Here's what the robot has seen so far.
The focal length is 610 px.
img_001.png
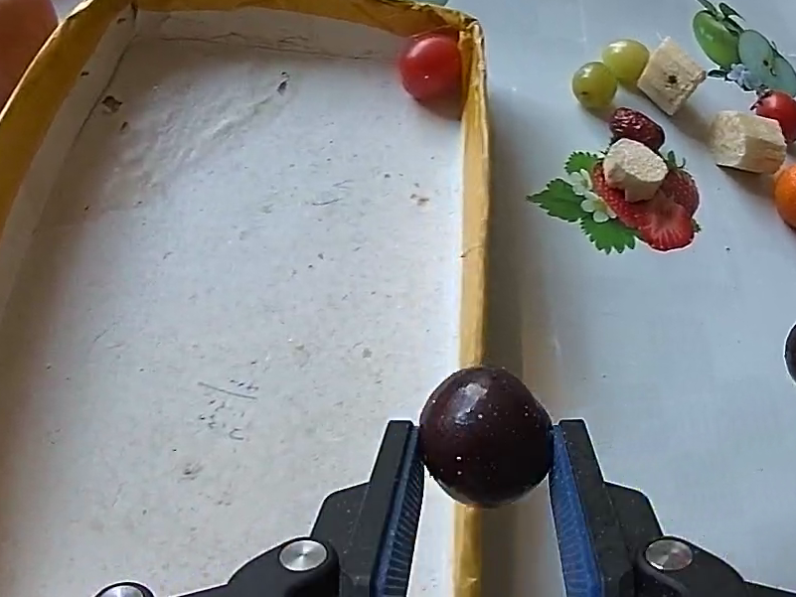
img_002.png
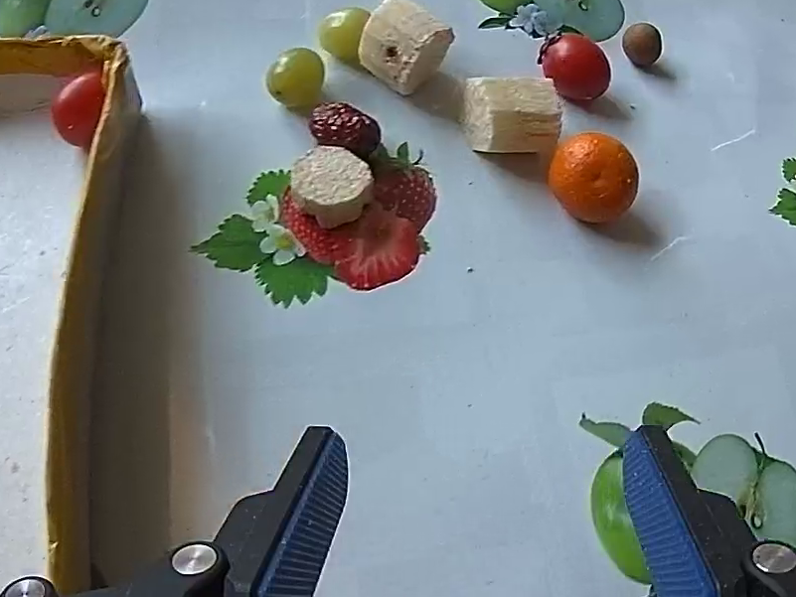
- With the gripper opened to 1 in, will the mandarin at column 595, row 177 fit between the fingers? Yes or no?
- no
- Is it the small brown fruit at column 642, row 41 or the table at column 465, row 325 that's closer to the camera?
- the table
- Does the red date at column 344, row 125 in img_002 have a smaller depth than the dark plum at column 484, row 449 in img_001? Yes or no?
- no
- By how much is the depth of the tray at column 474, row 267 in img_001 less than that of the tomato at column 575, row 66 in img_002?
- 2.3 in
